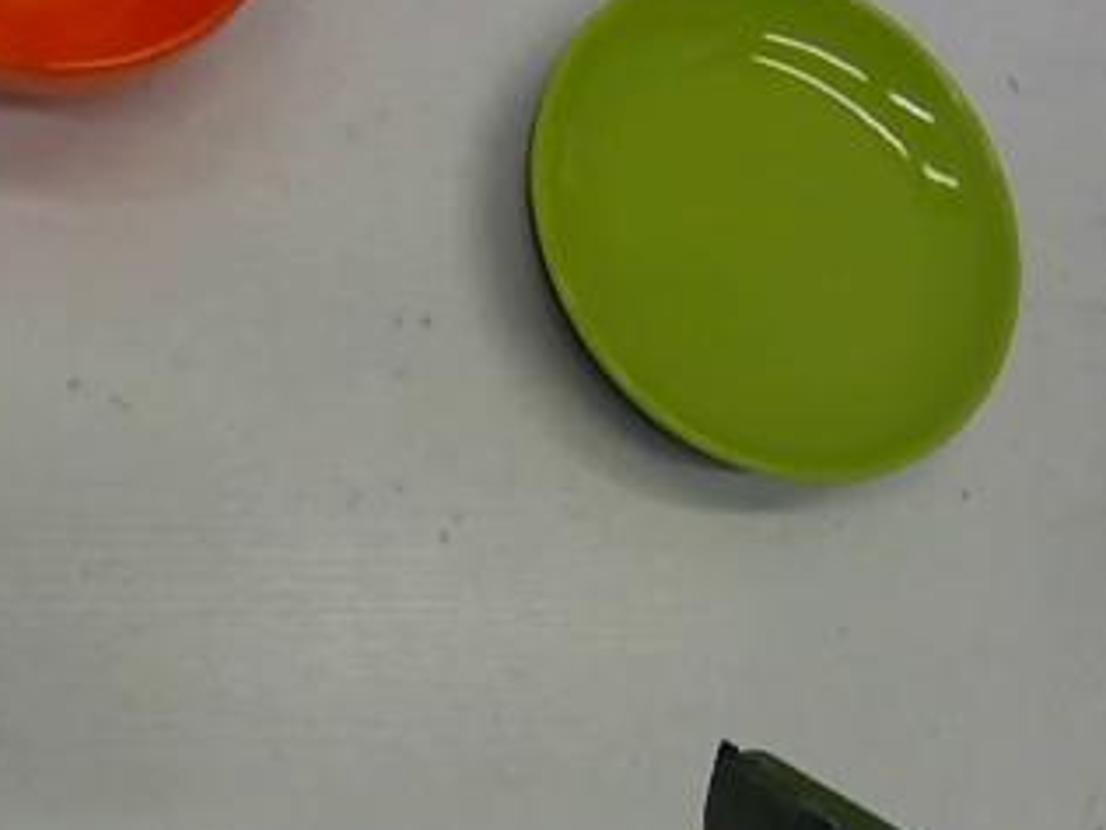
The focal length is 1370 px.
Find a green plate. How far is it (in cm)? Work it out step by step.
Position in the image: (771, 187)
Endpoints: (582, 29), (968, 416)
Size in pixels = sqrt((968 - 582)^2 + (416 - 29)^2) = 547 px
True size: about 15.0 cm
Depth = focal length * true size / size in pixels = 1370 * 15.0 / 547 = 37.6 cm
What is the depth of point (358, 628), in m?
0.348
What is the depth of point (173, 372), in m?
0.345
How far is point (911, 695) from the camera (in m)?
0.387
